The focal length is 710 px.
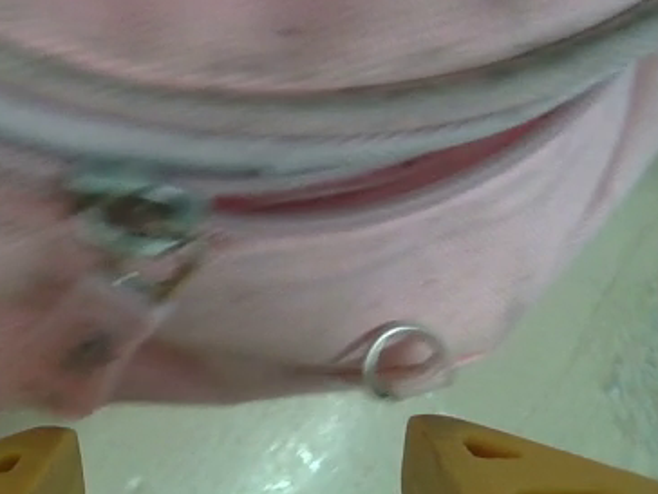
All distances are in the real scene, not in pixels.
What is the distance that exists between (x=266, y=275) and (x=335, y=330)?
1.5cm

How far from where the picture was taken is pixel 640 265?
287 millimetres

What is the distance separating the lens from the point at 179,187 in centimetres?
7.2

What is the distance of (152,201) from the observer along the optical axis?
0.07 metres

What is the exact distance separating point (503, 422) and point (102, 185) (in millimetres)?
178

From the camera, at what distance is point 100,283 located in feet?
0.25

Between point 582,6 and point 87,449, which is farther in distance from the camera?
point 87,449

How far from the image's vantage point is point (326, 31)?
0.07 metres

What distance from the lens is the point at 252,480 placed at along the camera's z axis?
0.17 m

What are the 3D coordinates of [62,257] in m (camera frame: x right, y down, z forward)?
(-0.029, 0.001, 0.074)

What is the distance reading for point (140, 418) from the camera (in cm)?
15.3

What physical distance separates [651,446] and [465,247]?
20.3cm

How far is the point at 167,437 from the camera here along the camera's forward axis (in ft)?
0.51

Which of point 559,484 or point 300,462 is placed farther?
point 300,462

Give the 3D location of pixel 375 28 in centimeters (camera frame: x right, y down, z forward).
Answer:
(0.4, -2.2, 7.0)

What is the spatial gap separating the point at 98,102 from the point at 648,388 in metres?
0.25

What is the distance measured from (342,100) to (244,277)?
0.02 meters

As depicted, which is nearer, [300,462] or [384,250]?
[384,250]

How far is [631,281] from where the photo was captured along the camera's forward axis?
11.03 inches

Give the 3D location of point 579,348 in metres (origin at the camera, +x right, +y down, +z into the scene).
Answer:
(0.082, 0.033, 0.252)
